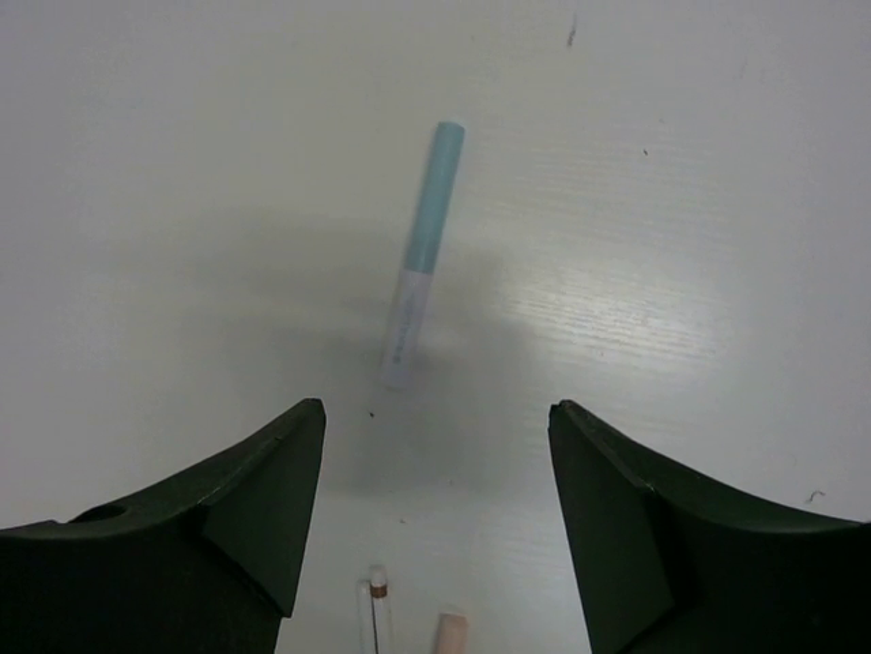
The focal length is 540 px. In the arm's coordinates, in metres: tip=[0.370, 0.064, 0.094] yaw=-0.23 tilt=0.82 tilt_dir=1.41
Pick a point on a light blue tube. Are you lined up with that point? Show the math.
Light blue tube: pixel (422, 252)
Spot straight below the gripper: (455, 370)
Offset right in the image ≈ -0.015 m
Offset up in the image ≈ 0.056 m
Image right, in the arm's axes = (cos(yaw), sin(yaw)) = (cos(-0.23), sin(-0.23)) = (0.974, -0.228)
Image up, in the arm's axes = (-sin(yaw), cos(yaw)) = (0.228, 0.974)
Move = offset right × image right + offset up × image up = -0.015 × (0.974, -0.228) + 0.056 × (0.228, 0.974) = (-0.002, 0.058) m
Target = tip + move = (0.370, 0.064) + (-0.002, 0.058) = (0.368, 0.122) m
Distance to move = √((-0.002)² + 0.058²) = 0.058 m
Lined up (within 0.02 m)? 0.058 ≥ 0.02, so no
